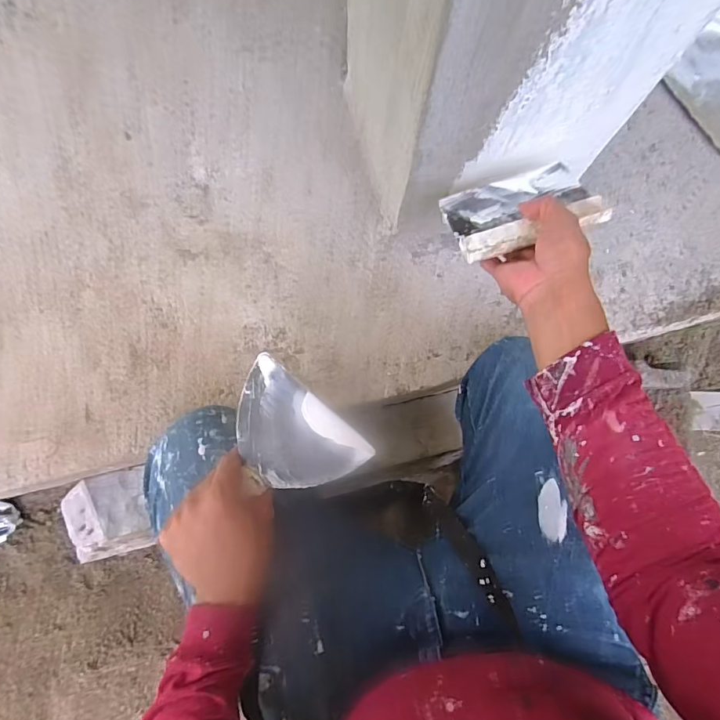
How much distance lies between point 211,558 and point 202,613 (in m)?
0.047

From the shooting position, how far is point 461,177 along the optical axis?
0.533m

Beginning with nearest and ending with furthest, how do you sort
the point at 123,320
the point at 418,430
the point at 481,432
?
the point at 481,432
the point at 123,320
the point at 418,430

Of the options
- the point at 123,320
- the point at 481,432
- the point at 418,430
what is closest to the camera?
the point at 481,432

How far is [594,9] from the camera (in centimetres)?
34.8

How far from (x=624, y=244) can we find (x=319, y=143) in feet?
1.546

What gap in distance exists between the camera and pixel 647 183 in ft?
2.215

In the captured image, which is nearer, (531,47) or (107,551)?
(531,47)

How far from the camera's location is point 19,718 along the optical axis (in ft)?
2.170

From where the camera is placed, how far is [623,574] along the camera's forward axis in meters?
0.339

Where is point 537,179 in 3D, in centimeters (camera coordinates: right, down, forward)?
(19.7, -19.5, 50.3)

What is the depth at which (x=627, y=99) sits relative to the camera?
0.462 metres

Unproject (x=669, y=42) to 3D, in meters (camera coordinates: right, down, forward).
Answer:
(0.269, -0.272, 0.399)

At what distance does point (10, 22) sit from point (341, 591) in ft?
2.937

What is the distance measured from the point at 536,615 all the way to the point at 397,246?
0.494 metres

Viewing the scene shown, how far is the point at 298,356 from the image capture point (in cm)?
62.9

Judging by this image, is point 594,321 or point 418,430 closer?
point 594,321

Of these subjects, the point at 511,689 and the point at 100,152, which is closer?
the point at 511,689

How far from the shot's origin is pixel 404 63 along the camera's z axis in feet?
1.410

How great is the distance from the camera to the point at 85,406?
61.2 cm

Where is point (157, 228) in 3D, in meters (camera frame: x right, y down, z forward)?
(-0.277, -0.177, 0.660)

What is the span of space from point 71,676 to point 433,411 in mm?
693

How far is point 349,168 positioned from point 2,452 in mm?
598
